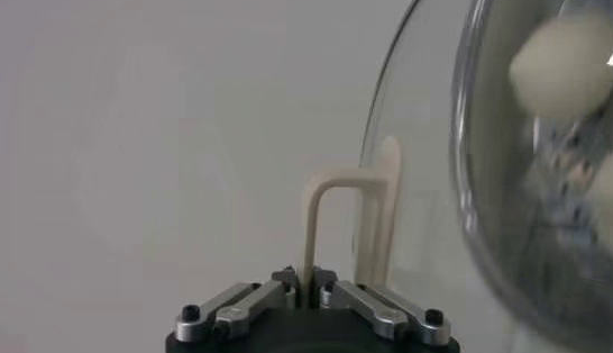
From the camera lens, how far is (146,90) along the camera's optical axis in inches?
18.86

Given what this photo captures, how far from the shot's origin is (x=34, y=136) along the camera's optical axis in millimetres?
485

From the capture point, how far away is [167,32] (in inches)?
18.36

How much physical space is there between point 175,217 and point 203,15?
0.27m

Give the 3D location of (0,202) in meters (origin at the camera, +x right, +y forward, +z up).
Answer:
(-0.437, 0.500, -0.037)

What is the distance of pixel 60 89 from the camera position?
0.48 m

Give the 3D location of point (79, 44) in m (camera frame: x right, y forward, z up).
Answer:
(-0.297, 0.467, 0.172)

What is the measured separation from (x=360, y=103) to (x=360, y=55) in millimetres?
60

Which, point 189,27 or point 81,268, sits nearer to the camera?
point 189,27

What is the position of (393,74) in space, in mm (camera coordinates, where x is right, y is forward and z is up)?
(111, 482, 130)

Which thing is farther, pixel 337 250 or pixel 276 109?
pixel 337 250

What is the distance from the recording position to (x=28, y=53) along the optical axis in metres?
0.47

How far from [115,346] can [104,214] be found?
0.700 ft

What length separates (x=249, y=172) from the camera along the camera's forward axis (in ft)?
1.65

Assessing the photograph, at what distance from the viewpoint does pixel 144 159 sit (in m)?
0.49

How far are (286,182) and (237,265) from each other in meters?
0.14

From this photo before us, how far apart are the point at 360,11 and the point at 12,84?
469mm

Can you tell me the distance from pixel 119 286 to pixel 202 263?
13.0cm

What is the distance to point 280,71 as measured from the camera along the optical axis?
0.48 meters

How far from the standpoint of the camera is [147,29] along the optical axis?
1.528ft

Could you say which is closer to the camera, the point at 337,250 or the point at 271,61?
the point at 271,61
